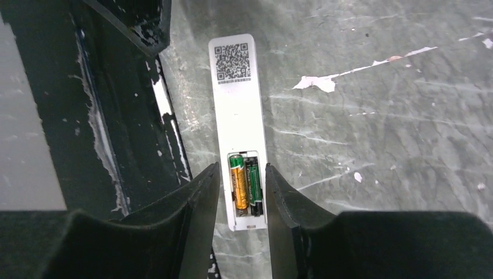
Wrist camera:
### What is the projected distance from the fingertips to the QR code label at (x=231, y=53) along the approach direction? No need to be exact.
Counting only the direction the gripper points, the QR code label at (x=231, y=53) is ahead of the jaw tips by 9 cm.

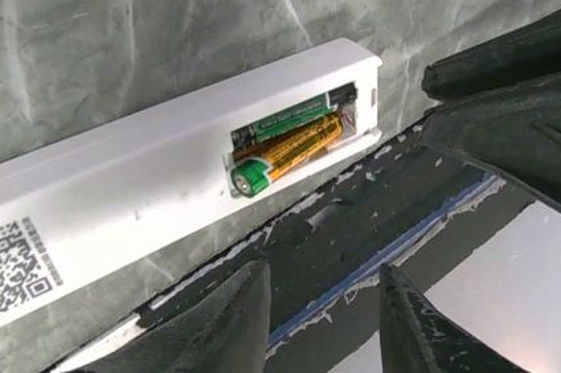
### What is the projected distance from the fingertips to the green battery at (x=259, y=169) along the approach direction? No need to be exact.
Counting only the direction the gripper points, the green battery at (x=259, y=169) is ahead of the jaw tips by 4 cm.

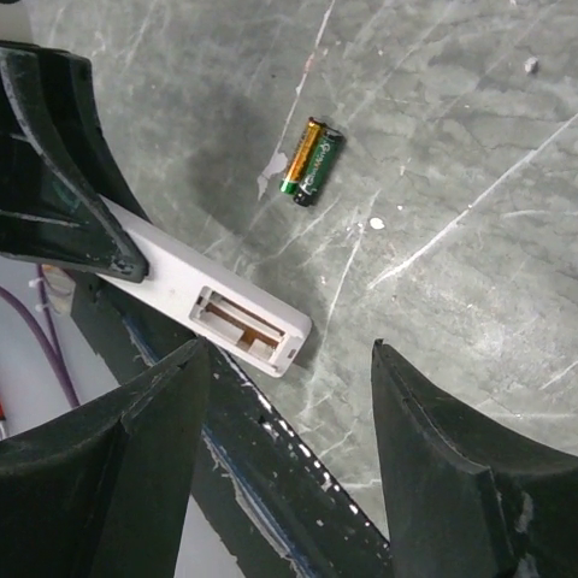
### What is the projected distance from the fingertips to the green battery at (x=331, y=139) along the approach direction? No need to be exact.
Counting only the direction the gripper points, the green battery at (x=331, y=139) is ahead of the jaw tips by 15 cm.

